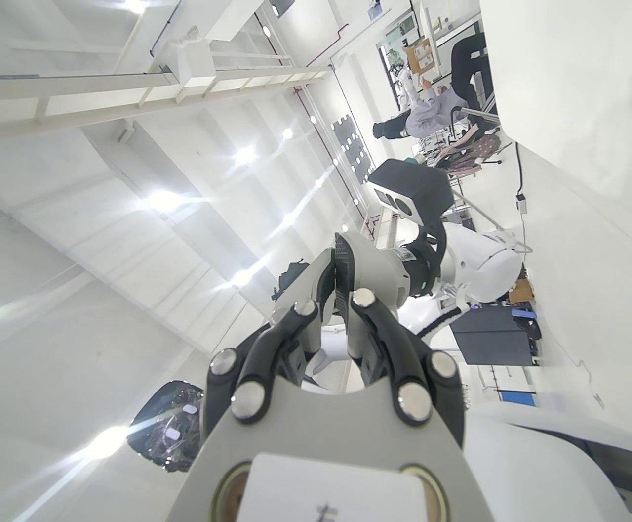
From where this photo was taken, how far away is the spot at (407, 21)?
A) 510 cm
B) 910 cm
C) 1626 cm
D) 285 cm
A
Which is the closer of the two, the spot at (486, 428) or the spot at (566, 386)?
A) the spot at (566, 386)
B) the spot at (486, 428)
B
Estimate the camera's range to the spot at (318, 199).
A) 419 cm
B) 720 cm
B
